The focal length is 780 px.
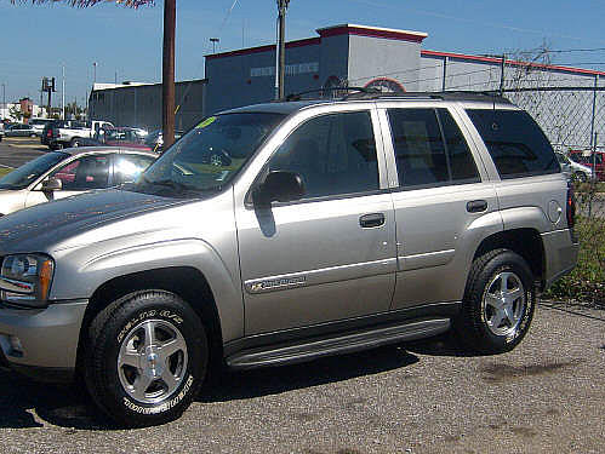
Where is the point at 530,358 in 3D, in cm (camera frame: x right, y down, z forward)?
(180, 105, 622)

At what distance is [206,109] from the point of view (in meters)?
46.1

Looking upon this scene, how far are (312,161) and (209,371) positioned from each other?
173 cm

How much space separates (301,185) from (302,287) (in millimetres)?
668

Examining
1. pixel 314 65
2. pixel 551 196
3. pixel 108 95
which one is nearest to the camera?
pixel 551 196

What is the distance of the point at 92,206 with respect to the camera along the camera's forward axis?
198 inches

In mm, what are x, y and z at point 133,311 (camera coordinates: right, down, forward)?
(-965, 486, 4442)

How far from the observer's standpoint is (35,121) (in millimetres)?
78865

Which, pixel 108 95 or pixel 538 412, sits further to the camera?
pixel 108 95

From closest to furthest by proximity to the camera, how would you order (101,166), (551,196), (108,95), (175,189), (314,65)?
1. (175,189)
2. (551,196)
3. (101,166)
4. (314,65)
5. (108,95)

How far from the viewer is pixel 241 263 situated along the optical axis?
4.80m

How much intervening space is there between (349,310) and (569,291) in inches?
164

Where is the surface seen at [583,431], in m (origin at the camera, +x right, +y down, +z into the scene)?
(1.68, 1.23, 4.70)

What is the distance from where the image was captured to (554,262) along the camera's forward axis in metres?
6.52

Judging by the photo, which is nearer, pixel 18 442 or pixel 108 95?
pixel 18 442

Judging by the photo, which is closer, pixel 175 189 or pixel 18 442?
pixel 18 442

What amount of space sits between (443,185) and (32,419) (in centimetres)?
327

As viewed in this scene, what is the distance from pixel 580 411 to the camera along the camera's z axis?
199 inches

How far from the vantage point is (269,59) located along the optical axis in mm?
39050

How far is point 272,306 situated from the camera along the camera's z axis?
194 inches

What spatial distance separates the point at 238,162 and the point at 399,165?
1.24 m

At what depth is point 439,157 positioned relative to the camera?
19.5ft

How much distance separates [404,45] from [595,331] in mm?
28112
